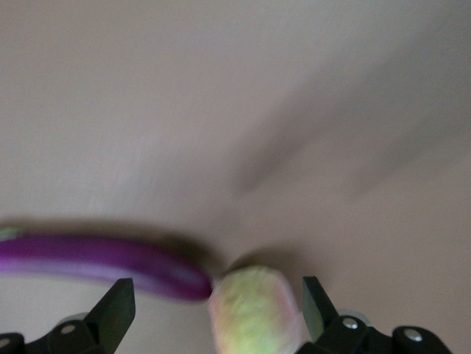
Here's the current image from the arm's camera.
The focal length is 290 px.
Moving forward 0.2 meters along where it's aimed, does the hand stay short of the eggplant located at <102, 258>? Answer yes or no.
No.
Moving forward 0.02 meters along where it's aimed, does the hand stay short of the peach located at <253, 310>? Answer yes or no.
Yes.
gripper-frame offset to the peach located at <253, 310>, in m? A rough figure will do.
Right: 0.02 meters; down: 0.04 meters; forward: 0.03 meters.
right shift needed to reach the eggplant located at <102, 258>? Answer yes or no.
No.
